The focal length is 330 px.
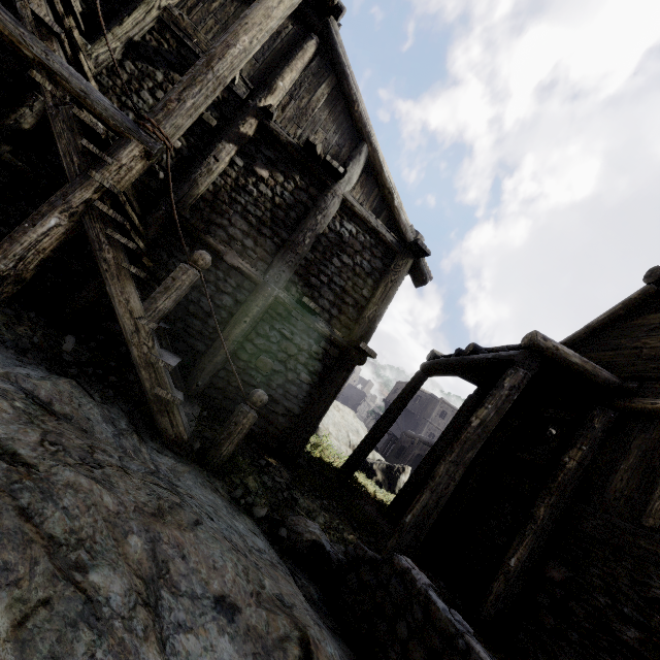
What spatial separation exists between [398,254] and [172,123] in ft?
18.2

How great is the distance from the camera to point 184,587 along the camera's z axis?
2.46 meters

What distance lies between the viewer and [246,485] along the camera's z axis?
15.5 ft

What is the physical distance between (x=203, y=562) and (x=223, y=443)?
2110mm

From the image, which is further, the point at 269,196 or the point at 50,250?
the point at 269,196

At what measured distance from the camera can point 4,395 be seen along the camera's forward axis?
10.0ft

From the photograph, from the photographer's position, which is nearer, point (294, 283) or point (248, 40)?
point (248, 40)

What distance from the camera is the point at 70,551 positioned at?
88.9 inches

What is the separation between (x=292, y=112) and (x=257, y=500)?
7.86 meters

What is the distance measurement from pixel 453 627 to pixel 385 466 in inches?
497

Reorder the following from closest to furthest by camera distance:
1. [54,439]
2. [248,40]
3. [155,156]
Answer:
[54,439] < [155,156] < [248,40]

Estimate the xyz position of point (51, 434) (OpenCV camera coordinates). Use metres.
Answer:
(-2.49, 0.93, 2.94)

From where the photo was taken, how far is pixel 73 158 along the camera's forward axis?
4.10 m

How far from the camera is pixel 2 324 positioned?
441 cm

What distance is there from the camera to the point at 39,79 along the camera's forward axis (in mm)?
3906

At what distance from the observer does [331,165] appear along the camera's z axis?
733cm

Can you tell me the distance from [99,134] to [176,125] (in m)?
0.95

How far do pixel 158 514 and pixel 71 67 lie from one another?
5.33 meters

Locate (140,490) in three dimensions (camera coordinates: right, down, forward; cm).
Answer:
(-174, 147, 303)

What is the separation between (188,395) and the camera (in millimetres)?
6387

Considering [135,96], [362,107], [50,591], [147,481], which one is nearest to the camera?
[50,591]

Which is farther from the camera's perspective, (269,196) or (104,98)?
(269,196)

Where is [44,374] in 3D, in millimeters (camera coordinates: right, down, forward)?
(-3421, 538, 3959)
